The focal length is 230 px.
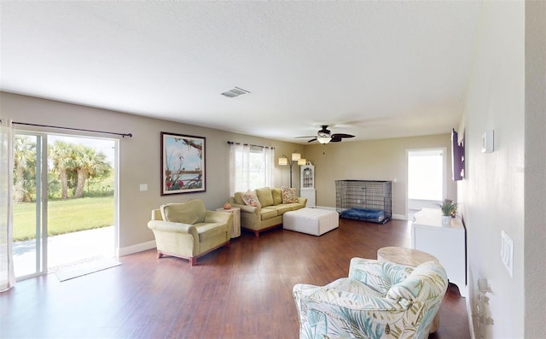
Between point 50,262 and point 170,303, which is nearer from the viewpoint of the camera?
point 170,303

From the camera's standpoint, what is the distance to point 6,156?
2.89m

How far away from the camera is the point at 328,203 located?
8.44 m

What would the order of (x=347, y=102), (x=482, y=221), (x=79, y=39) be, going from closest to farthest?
1. (x=482, y=221)
2. (x=79, y=39)
3. (x=347, y=102)

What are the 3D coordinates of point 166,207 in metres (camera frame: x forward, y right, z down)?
(3.99, -1.82, 0.66)

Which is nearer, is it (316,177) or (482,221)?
(482,221)

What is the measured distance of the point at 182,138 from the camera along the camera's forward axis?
496cm

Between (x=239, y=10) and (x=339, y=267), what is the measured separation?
3.44 meters

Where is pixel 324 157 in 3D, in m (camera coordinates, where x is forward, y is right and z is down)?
(8.51, 1.88, -0.44)

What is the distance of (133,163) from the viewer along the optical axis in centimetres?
421

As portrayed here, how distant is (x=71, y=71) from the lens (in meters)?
2.39

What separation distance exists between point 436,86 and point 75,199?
540 cm

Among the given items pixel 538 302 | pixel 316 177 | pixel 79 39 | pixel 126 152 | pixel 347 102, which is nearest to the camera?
pixel 538 302

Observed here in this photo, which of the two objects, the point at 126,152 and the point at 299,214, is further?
the point at 299,214

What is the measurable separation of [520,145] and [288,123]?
4.31 meters

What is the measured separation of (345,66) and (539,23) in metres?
1.68

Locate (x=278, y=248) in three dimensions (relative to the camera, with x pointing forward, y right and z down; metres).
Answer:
(4.48, 0.11, 1.51)

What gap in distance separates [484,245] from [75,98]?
471cm

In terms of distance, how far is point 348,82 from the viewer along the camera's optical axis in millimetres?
2666

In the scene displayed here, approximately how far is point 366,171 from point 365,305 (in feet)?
22.4

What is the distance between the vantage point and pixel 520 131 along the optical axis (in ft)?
2.42

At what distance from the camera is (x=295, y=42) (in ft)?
6.02

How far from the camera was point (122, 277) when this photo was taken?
3.27m
